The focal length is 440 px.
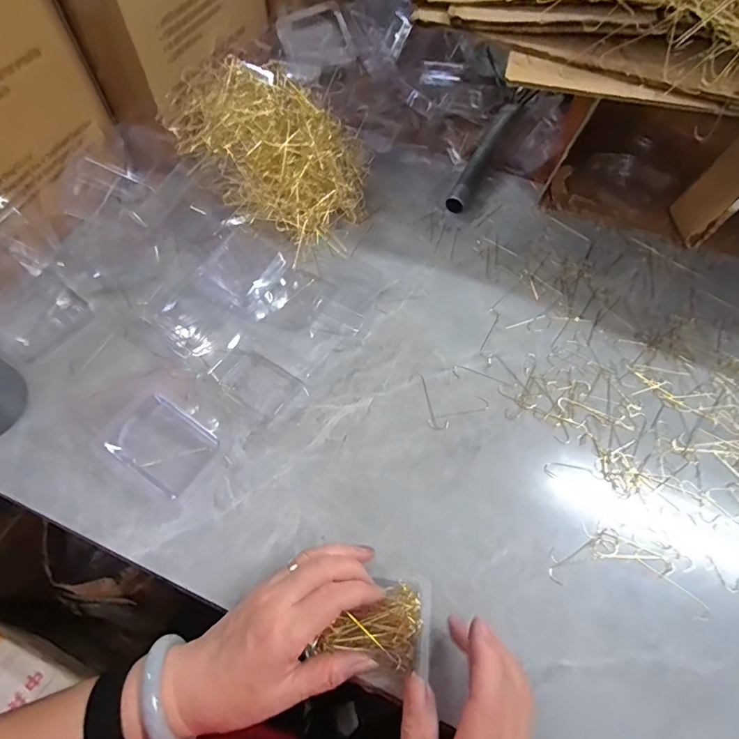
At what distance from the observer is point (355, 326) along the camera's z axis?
18.20 inches

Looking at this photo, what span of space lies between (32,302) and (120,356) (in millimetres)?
118

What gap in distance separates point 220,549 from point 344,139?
17.34 inches

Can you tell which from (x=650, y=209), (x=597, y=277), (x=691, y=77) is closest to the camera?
(x=691, y=77)

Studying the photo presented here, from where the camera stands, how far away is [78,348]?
437 mm

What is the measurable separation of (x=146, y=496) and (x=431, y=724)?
266 mm

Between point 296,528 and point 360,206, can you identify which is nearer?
point 296,528

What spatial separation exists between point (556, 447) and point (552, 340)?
0.121 m

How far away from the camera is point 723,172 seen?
49.3 centimetres

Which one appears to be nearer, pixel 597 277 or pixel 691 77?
pixel 691 77

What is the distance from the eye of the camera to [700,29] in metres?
0.339

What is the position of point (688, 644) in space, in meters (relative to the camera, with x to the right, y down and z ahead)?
(0.246, 0.213, 0.337)

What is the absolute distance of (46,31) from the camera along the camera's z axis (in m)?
0.422

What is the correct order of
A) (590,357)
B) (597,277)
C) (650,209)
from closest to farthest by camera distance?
(590,357) < (597,277) < (650,209)

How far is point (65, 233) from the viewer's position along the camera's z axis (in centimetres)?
50.6

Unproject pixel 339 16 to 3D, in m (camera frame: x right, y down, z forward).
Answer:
(-0.041, -0.487, 0.601)

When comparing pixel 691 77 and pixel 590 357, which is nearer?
pixel 691 77

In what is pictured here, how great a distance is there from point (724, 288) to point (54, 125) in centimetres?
76.9

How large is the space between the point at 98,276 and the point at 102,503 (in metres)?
0.249

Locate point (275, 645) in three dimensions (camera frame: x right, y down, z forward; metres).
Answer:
(-0.056, 0.166, 0.262)

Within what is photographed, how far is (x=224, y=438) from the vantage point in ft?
1.280

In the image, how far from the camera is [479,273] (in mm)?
510

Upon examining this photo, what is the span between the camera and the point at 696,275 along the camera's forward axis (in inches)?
20.81
